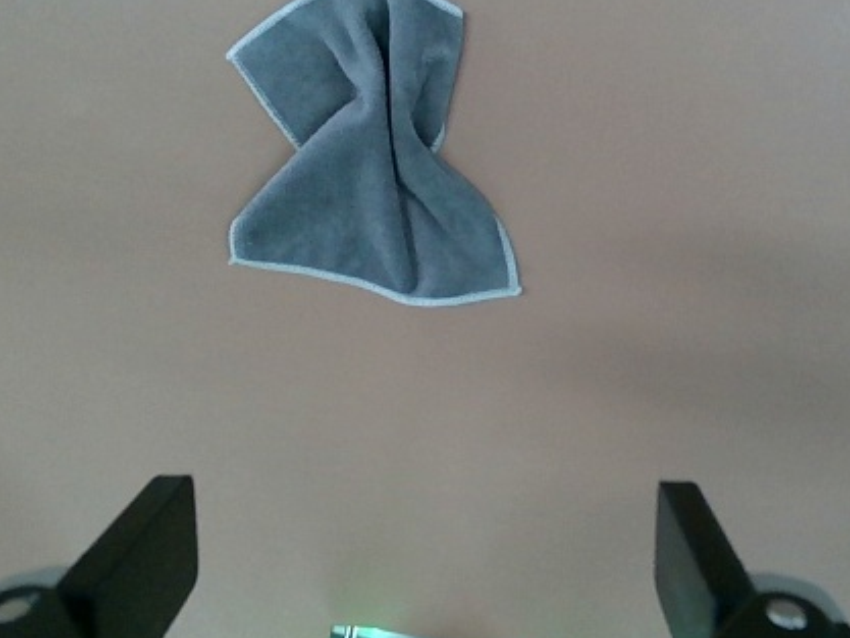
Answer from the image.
Q: In the direction the gripper is pointing, how far off is the grey cloth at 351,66?
A: Around 398 mm
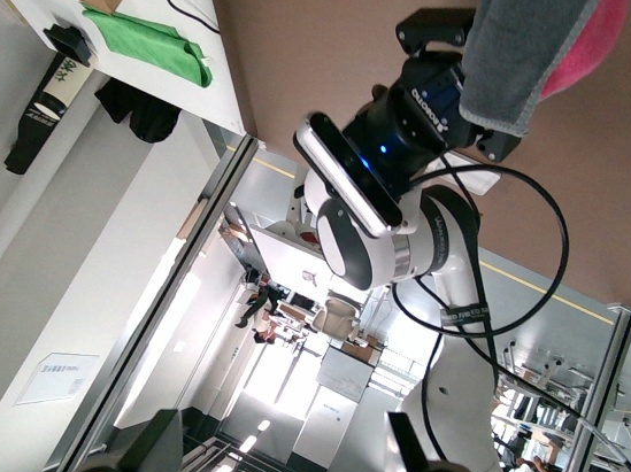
Q: In the direction the gripper is pointing, how far off is the grey cloth at 525,30?
A: Around 131 mm
